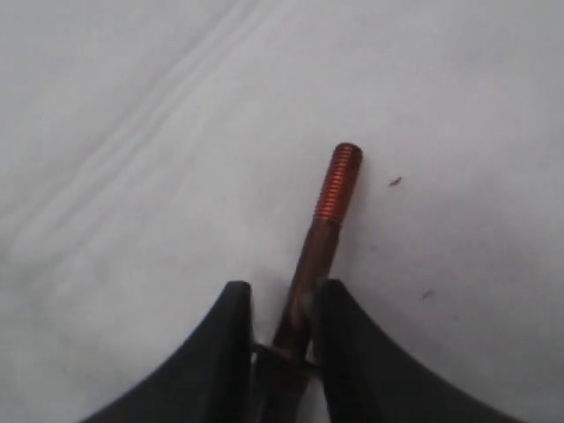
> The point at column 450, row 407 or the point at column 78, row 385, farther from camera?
The point at column 78, row 385
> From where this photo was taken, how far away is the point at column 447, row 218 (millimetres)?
155 mm
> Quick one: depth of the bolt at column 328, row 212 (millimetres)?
139 mm
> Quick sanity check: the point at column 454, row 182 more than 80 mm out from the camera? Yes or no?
Yes
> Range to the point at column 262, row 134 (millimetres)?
159 mm
